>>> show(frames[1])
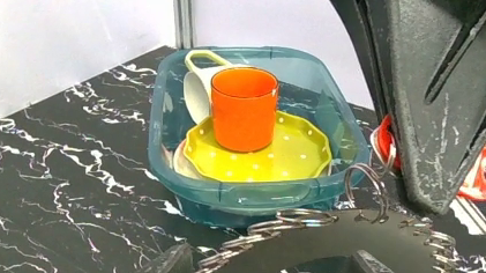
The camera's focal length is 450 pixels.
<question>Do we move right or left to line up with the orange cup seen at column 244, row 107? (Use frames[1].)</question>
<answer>left</answer>
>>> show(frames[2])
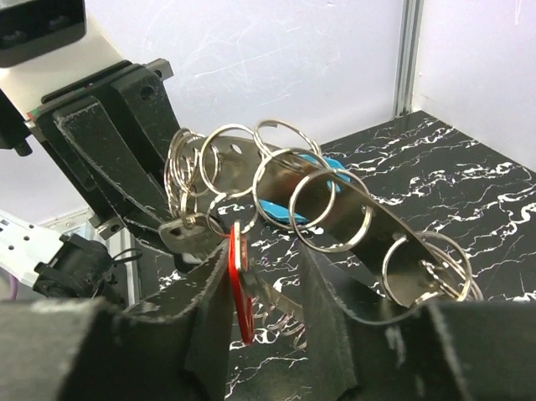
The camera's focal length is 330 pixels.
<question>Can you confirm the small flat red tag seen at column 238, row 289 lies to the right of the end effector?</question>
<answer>no</answer>
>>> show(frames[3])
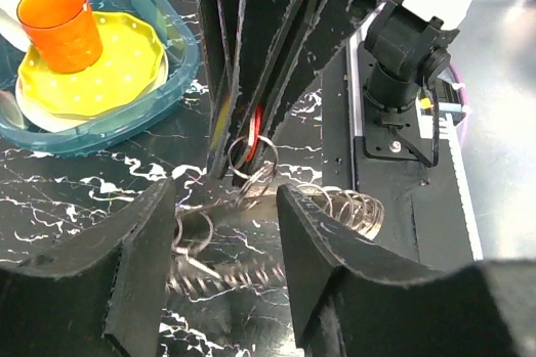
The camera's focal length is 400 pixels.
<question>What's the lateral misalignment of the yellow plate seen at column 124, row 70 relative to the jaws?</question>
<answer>150 millimetres to the left</answer>
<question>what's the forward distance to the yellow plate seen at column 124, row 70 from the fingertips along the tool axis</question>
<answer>347 millimetres</answer>
